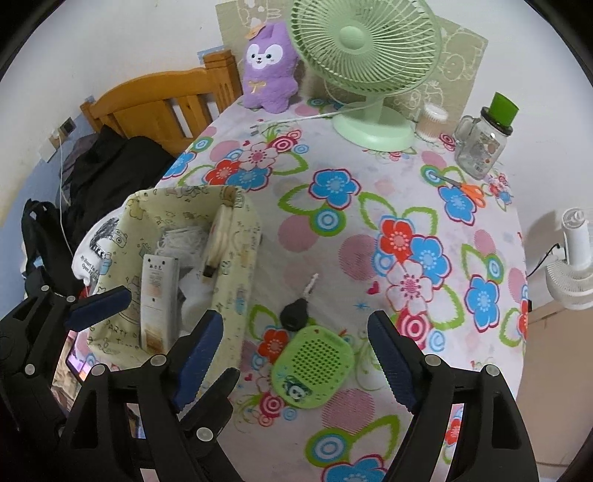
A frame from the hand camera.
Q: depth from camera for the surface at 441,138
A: Approximately 39.4 cm
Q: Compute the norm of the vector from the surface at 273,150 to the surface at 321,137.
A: Approximately 9.5 cm
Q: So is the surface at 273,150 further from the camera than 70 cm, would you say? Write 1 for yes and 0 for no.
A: 0
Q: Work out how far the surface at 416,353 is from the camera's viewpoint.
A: Approximately 7.5 cm
